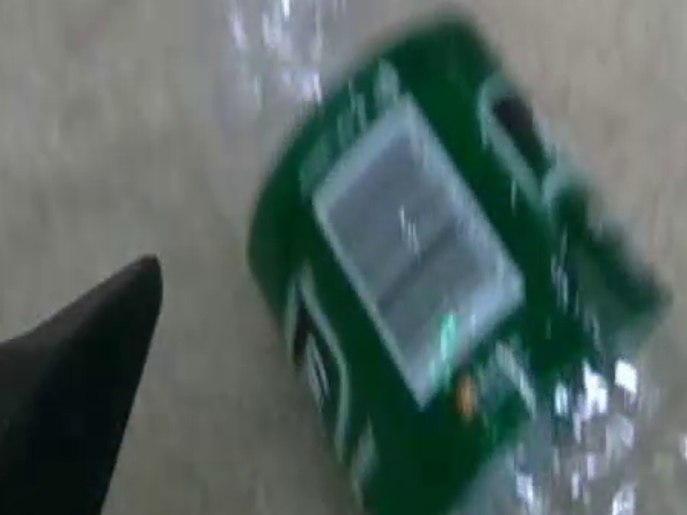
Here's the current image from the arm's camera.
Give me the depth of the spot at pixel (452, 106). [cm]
Approximately 12.4 cm.

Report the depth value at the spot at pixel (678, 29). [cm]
Estimated at 22.2 cm.

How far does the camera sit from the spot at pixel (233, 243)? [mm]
Somewhere near 174 mm.

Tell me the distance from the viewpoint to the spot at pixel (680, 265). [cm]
It's about 19.5 cm away.

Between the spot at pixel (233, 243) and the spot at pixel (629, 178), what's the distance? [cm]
approx 10.8 cm

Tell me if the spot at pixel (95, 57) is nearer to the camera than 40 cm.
yes

